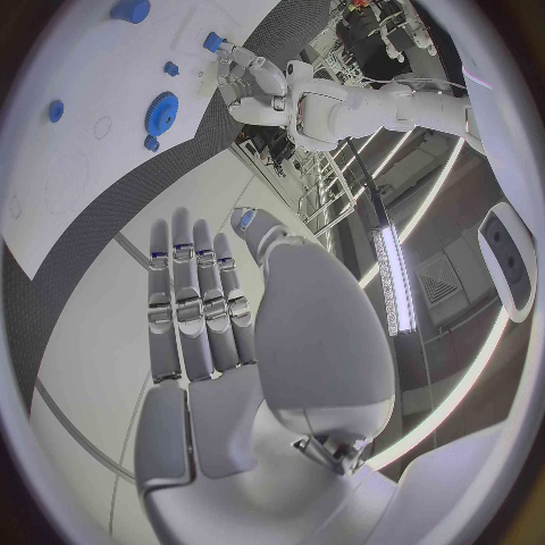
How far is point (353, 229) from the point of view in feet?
6.86

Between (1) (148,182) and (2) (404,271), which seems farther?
(2) (404,271)

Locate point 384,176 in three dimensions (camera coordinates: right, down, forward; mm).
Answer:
(1743, -1146, 1722)

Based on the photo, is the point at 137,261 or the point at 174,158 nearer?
the point at 174,158

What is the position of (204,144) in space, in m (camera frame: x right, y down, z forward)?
(-0.199, -0.324, 0.398)

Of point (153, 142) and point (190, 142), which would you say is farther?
point (190, 142)

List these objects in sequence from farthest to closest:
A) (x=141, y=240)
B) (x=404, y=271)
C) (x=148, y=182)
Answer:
(x=141, y=240), (x=404, y=271), (x=148, y=182)

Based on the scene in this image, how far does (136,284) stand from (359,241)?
250.8 centimetres

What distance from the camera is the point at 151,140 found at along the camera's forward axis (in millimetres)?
167

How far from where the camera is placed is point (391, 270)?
1.563ft

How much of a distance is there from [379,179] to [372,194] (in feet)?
6.29

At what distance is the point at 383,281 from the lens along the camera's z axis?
48.5cm

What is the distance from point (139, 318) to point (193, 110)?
1056 millimetres

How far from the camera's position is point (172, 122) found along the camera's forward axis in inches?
6.63

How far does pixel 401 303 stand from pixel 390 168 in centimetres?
226.8

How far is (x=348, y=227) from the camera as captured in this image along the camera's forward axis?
2183mm

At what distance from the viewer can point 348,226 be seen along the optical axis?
7.192 ft

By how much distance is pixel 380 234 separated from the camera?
527 mm

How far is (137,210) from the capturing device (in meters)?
0.28

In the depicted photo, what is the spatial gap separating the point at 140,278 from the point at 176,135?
91.8 centimetres

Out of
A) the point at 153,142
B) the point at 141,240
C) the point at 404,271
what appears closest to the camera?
the point at 153,142

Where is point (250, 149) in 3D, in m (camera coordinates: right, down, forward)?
(-0.152, -0.864, 1.175)

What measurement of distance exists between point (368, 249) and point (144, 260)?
2399 millimetres
